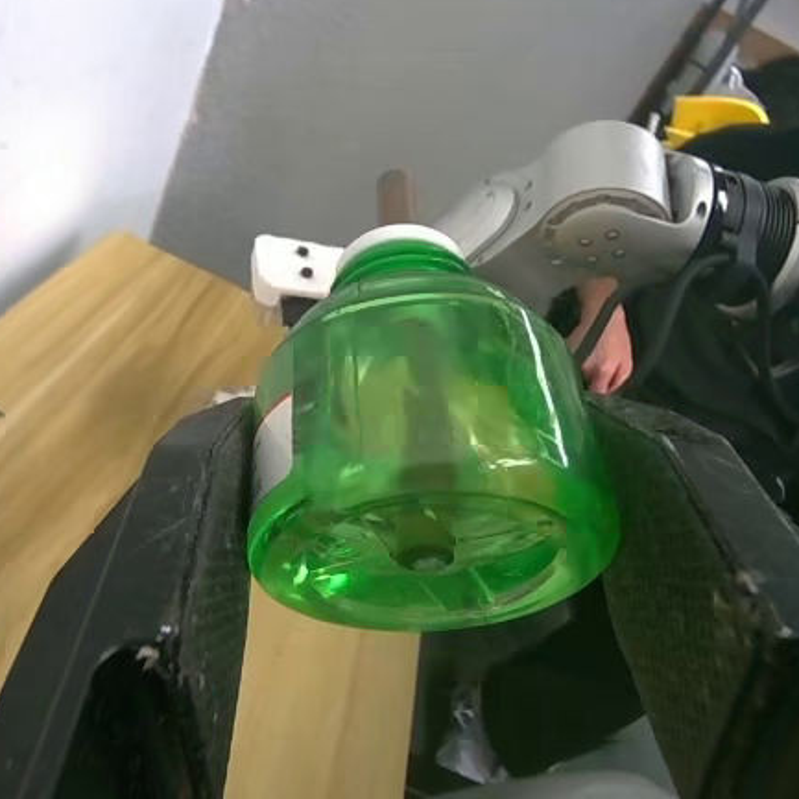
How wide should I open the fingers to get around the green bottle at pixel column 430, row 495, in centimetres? The width across the green bottle at pixel column 430, row 495 works out to 3.8 cm.
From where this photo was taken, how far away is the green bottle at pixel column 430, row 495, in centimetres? Looking through the camera, the green bottle at pixel column 430, row 495 is about 7.1 cm away.
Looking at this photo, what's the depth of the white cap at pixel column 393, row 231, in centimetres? From the lens, the white cap at pixel column 393, row 231 is about 11.1 cm away.
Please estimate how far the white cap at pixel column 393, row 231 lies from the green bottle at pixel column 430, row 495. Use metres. From the white cap at pixel column 393, row 231 to the green bottle at pixel column 430, row 495 it is 0.052 m.
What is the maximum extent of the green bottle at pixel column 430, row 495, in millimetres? At its longest, the green bottle at pixel column 430, row 495 measures roughly 56 mm.
